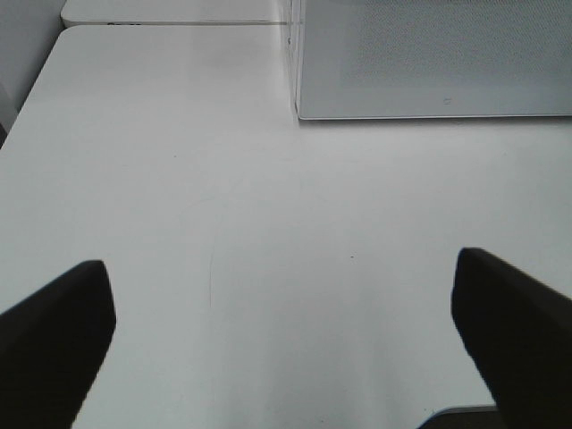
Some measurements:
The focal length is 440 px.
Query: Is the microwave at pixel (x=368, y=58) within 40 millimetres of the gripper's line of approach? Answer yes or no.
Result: No.
